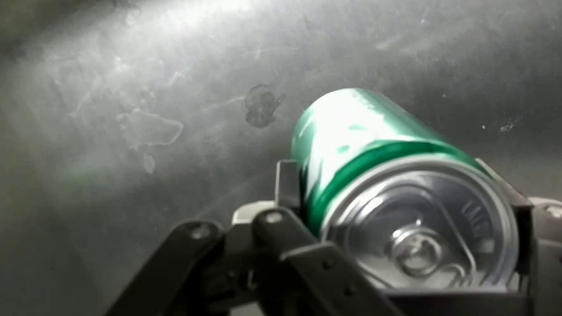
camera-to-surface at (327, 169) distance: 14.3 centimetres.
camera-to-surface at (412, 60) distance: 25.2 centimetres.
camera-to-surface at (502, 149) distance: 26.4 centimetres.
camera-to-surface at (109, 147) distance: 26.2 centimetres.
